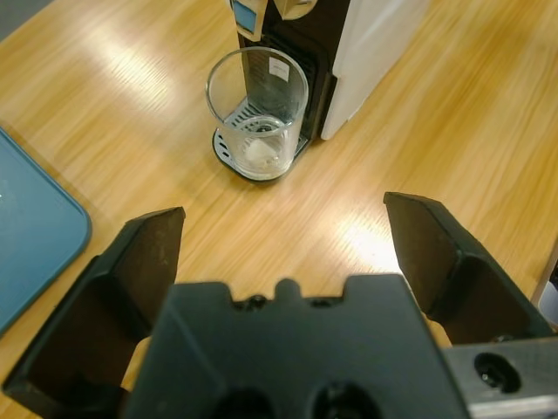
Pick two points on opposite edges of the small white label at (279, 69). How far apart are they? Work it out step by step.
True span ≈ 1.8 cm
Edge pixels: (269, 64), (289, 74)
Span in the image = √((289 - 269)² + (74 - 64)²) = 22 px
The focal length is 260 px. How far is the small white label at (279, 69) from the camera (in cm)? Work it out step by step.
Depth = focal length · true span / span in the image = 260 · 1.8 / 22 = 21.3 cm
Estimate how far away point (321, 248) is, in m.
0.266
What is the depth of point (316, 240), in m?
0.268
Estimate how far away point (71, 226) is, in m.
0.255
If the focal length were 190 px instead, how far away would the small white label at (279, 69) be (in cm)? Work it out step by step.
Depth = focal length · true span / span in the image = 190 · 1.8 / 22 = 15.5 cm
